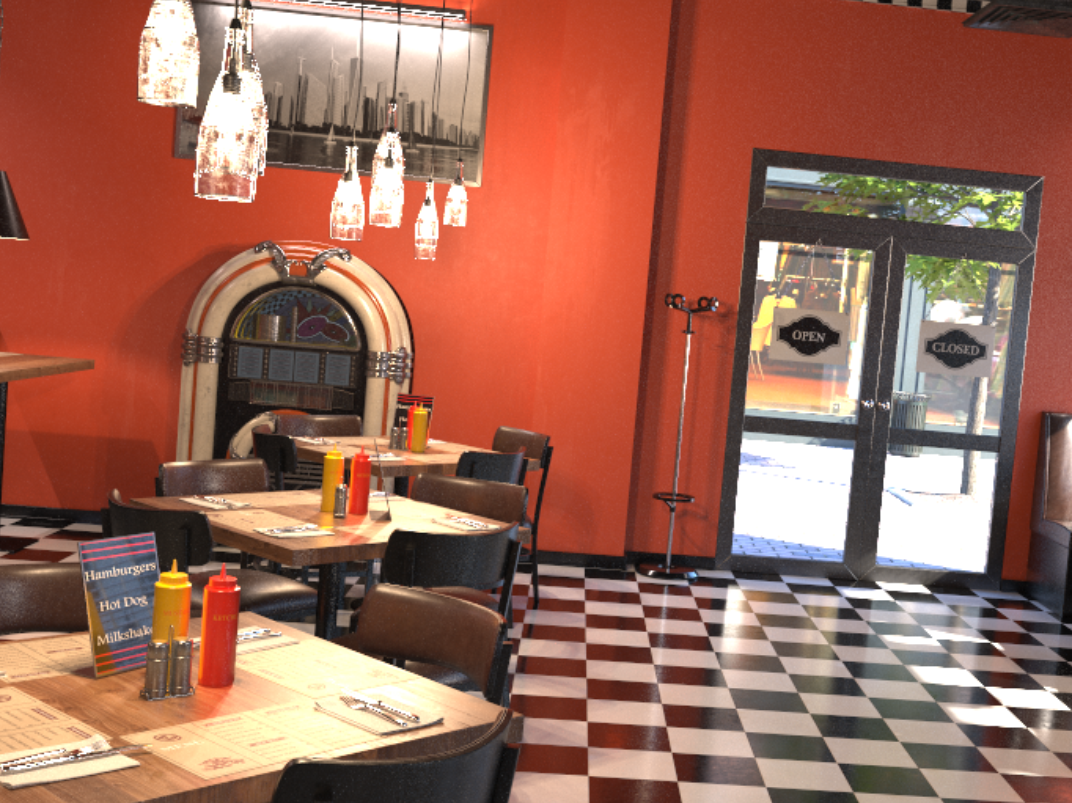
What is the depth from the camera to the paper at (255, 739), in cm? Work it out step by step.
Edge pixels: (126, 738), (383, 743)
Actual size across the view ≈ 44.8 cm
Size in pixels = √((383 − 126)² + (743 − 738)²) = 257 px
Focal length ≈ 1390 px
Distance from the camera = focal length × actual size ÷ size in pixels = 1390 × 44.8 ÷ 257 = 242.3 cm
